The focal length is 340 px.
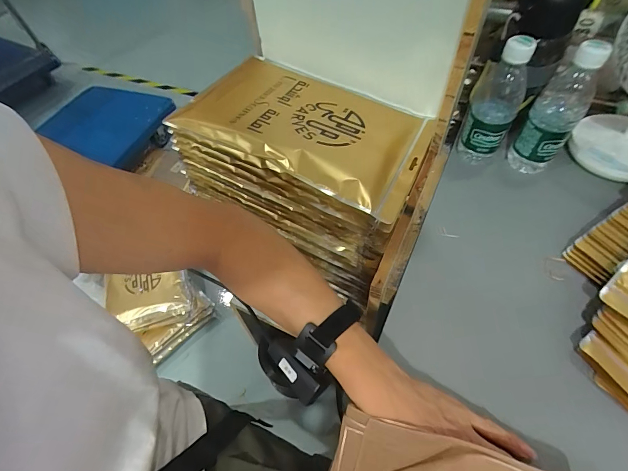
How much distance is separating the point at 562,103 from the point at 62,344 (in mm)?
597

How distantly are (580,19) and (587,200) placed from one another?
249 millimetres

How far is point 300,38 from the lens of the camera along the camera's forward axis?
583mm

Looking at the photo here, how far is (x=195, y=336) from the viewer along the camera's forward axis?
1.09 meters

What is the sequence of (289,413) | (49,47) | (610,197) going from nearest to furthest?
(610,197) < (289,413) < (49,47)

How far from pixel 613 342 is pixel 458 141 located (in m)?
0.34

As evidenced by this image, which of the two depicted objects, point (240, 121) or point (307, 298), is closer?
point (307, 298)

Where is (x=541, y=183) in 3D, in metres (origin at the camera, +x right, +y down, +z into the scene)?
(0.336, -0.077, 0.496)

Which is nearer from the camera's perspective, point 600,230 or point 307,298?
point 307,298

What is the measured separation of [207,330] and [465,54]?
1014 mm

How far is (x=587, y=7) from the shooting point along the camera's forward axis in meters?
0.43

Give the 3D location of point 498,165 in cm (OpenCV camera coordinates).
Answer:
(29.1, -11.0, 53.0)

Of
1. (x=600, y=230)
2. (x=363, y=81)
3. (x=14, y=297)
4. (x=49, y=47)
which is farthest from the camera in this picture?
(x=49, y=47)

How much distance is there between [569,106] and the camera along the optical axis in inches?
17.19

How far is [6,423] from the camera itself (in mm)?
211

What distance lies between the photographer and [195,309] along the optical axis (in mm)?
1065

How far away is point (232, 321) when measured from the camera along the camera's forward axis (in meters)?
1.09

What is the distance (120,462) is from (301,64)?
0.71m

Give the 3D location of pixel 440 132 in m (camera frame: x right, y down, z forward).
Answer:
(0.192, -0.157, 0.512)

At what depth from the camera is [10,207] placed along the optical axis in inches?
7.25

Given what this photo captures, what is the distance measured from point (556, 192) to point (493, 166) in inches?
3.70

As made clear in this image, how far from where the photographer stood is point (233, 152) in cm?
48.4

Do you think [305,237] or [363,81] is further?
[363,81]
